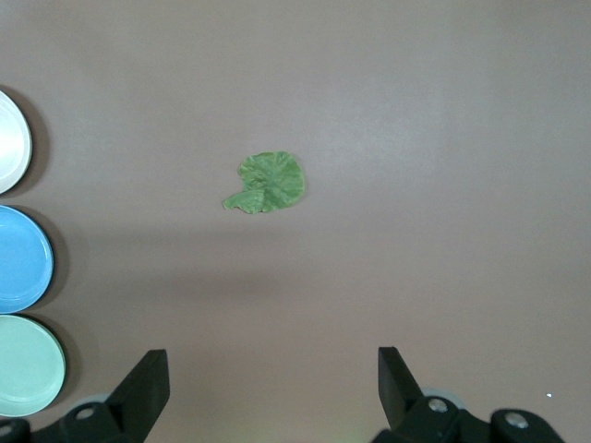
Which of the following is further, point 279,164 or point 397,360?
point 279,164

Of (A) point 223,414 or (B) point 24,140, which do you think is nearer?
(B) point 24,140

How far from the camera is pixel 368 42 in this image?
592 millimetres

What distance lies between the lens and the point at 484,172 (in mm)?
616

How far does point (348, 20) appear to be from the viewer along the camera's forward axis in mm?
588

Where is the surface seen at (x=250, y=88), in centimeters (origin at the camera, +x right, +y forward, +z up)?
(-8.0, 60.4, 22.9)

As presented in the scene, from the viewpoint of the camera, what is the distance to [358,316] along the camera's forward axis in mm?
653

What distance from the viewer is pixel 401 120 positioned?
1.993 feet

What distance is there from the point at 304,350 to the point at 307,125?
1.332 ft

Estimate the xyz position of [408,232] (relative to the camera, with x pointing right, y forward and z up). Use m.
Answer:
(0.196, 0.632, -0.016)

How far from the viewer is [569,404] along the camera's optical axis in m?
0.67

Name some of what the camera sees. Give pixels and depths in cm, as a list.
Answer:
- lettuce [268,183]: 62.4 cm

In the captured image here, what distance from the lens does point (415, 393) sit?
0.11 m

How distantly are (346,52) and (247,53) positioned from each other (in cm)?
16.6

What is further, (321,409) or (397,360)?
(321,409)

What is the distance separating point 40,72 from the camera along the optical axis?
60.6 cm

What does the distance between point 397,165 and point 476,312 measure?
30.7 centimetres

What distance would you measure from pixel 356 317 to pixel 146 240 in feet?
1.33
